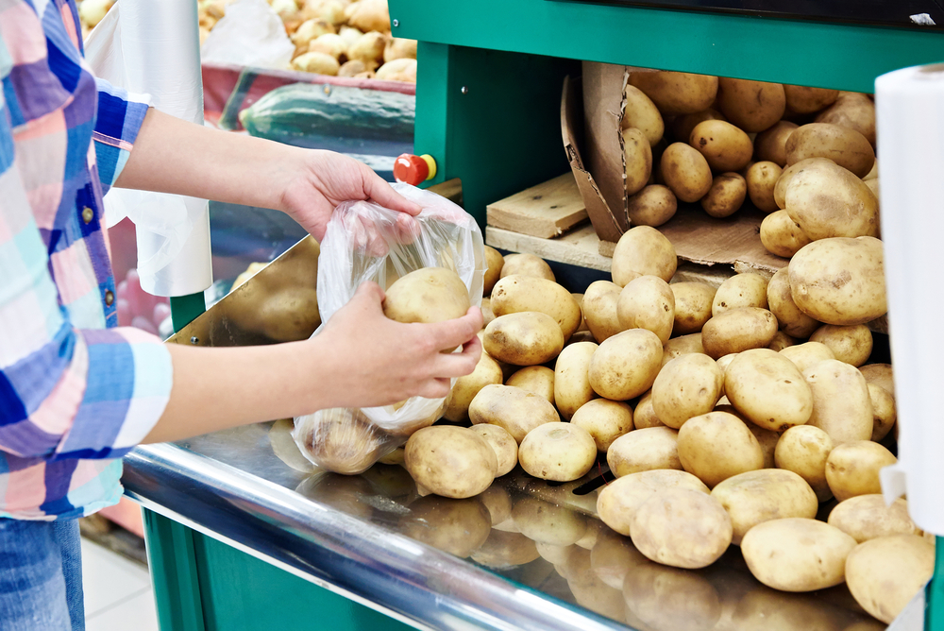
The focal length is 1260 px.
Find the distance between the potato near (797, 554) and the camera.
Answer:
38.3 in
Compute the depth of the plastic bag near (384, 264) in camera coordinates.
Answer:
47.4 in
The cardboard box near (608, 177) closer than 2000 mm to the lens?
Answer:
yep
